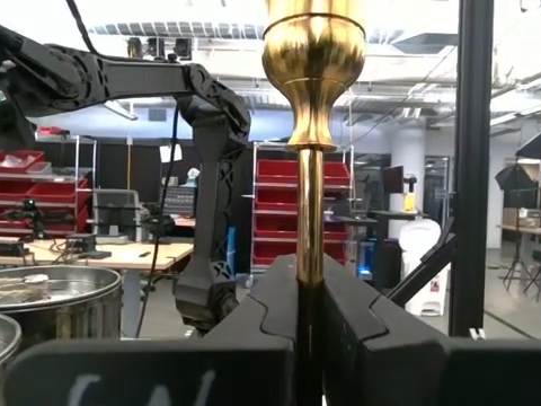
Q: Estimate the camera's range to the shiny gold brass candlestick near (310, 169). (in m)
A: 0.09
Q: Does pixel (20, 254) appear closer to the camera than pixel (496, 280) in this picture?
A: Yes.
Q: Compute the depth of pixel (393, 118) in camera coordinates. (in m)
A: 4.70
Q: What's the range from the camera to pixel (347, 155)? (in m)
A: 4.77
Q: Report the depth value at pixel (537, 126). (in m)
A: 4.54
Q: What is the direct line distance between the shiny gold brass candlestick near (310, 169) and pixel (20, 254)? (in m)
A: 2.20
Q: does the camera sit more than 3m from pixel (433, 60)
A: Yes.
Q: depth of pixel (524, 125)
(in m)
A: 4.56
